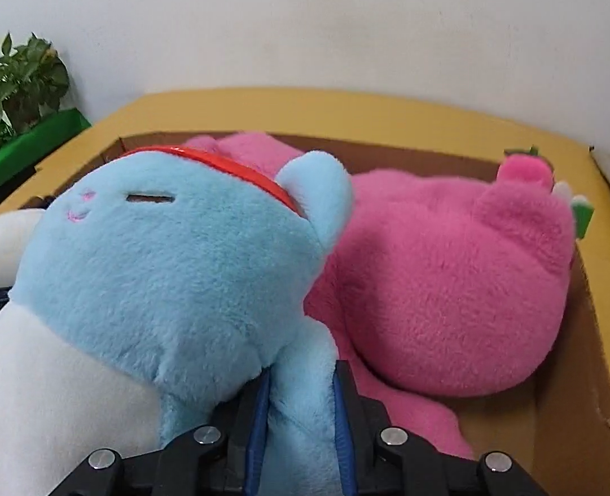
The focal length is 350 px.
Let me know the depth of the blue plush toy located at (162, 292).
The camera depth at the blue plush toy located at (162, 292) is 3.1 inches.
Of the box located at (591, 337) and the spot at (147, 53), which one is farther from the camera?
Looking at the spot at (147, 53) and the box located at (591, 337), the one further back is the spot at (147, 53).
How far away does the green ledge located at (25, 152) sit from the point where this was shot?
The depth of the green ledge located at (25, 152) is 32.1 inches.
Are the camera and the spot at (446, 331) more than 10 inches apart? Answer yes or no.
no
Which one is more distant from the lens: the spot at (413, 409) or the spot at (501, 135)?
Of the pair the spot at (413, 409) and the spot at (501, 135), the one farther out is the spot at (501, 135).
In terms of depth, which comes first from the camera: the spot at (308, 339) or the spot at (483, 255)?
In this photo, of the spot at (308, 339) and the spot at (483, 255), the one closer to the camera is the spot at (308, 339).
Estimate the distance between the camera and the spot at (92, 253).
Seen from the camera, the spot at (92, 253) lies at a depth of 3.1 inches.
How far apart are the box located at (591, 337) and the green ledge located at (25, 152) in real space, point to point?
The segment joining the box located at (591, 337) and the green ledge located at (25, 152) has a length of 51.2 inches.
